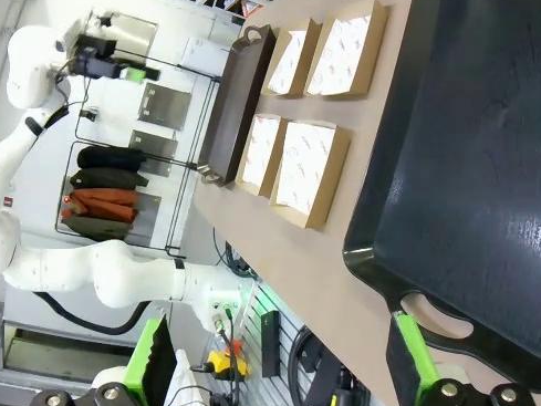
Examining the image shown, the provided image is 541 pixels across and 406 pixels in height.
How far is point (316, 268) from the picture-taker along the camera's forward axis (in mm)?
532

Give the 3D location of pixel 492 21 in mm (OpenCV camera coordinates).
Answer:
(220, -181, 328)

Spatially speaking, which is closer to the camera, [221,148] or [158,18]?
[221,148]

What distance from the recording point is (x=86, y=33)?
0.660m

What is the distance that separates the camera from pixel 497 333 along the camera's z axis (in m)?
0.274

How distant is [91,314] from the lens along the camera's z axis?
159.41 inches

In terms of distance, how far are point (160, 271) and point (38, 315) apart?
13.186ft

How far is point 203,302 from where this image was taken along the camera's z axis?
102.6 cm

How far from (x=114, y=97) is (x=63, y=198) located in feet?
3.884

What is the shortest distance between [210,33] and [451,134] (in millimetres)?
4126

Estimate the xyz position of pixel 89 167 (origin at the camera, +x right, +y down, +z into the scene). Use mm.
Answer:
(-1822, -364, 3757)

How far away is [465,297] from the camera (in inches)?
12.25

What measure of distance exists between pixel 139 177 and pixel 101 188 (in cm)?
42.8

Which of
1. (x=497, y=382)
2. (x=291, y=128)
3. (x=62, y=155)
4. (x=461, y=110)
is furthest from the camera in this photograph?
(x=62, y=155)

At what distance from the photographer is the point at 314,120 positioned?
0.622 metres

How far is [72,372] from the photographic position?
423.3cm

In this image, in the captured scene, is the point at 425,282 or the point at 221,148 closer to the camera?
the point at 425,282

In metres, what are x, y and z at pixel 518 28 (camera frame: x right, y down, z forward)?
(0.229, -0.164, 0.298)

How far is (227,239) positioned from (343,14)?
0.508 meters

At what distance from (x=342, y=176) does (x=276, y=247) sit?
184 mm

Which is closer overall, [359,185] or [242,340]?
[359,185]

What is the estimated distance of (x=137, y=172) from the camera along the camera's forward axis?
4.139 metres

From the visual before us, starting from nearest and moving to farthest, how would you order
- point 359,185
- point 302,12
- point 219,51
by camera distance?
1. point 359,185
2. point 302,12
3. point 219,51
